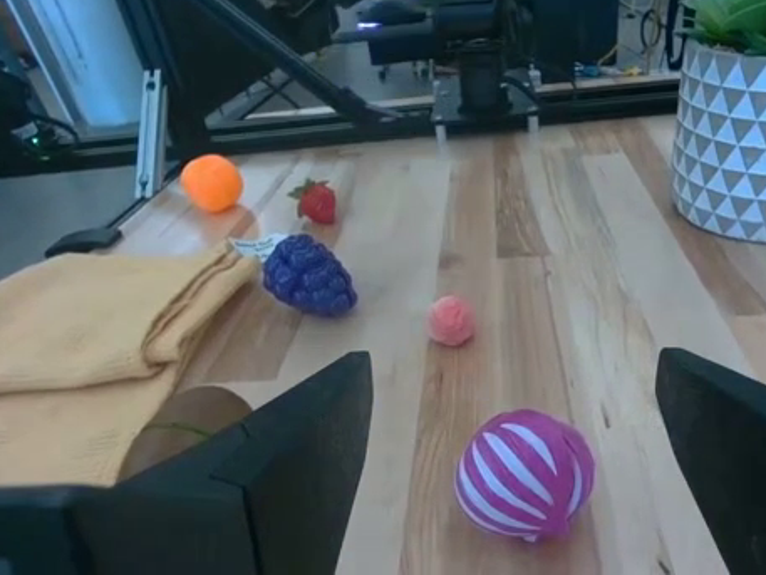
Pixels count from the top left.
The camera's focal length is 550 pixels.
A grasp on the striped pink ball seen at (523, 473) requires a jaw opening of about 4.7 cm.
Along the camera's viewing axis, the striped pink ball seen at (523, 473) is 19.5 cm out.
